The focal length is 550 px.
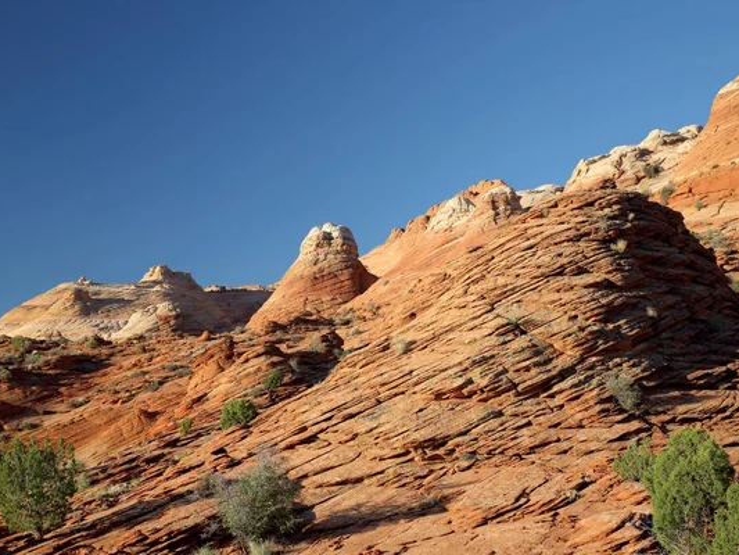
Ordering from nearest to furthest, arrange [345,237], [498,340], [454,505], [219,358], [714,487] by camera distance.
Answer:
[714,487] < [454,505] < [498,340] < [219,358] < [345,237]

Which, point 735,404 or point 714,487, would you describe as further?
point 735,404

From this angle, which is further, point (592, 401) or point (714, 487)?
point (592, 401)

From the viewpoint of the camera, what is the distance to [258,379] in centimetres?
2471

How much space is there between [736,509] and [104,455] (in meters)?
25.3

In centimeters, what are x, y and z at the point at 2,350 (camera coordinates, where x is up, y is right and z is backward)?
(-578, -2913, -4387)

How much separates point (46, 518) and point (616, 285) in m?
19.1

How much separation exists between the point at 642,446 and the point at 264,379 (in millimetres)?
15742

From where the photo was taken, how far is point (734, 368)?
16325 mm

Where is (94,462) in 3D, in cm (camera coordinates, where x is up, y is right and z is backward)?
(-852, -1262, -2545)

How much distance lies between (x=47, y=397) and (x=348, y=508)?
2724 cm

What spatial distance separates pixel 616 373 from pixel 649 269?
198 inches

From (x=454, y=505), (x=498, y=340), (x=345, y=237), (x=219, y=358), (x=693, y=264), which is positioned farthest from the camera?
(x=345, y=237)

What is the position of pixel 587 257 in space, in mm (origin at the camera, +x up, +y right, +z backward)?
(669, 7272, -18509)

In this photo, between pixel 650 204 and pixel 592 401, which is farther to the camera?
pixel 650 204

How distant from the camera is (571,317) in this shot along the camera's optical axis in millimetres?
16898

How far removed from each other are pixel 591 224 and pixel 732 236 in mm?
23976

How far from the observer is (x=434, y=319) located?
19190mm

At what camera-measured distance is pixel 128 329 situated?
56313mm

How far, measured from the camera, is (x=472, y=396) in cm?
1605

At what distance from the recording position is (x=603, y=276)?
17.8 metres

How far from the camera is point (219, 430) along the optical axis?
72.9 feet

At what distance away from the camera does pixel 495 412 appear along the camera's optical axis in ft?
50.8
